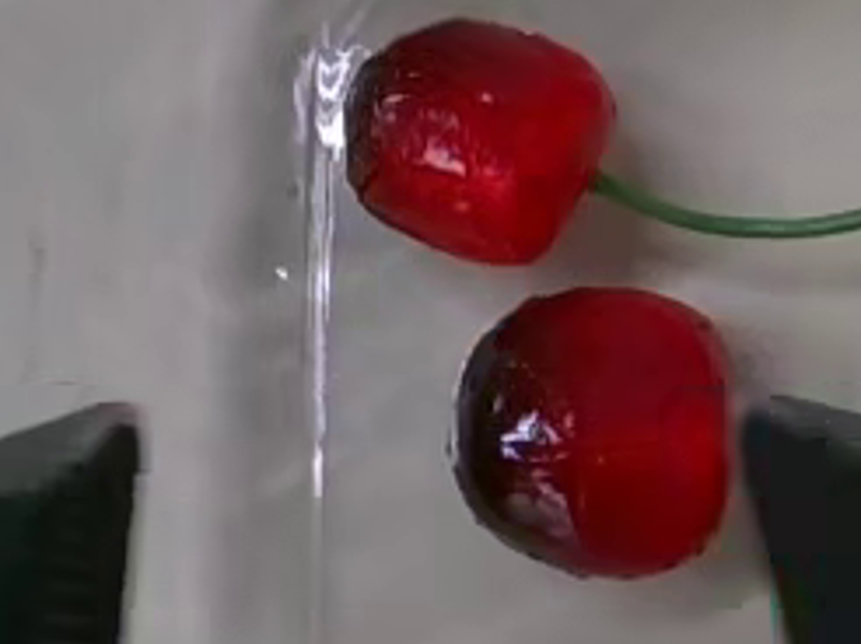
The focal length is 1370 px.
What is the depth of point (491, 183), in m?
0.143
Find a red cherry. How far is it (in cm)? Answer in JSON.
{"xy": [481, 120], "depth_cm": 14.4}
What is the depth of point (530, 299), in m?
0.151
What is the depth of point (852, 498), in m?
0.083
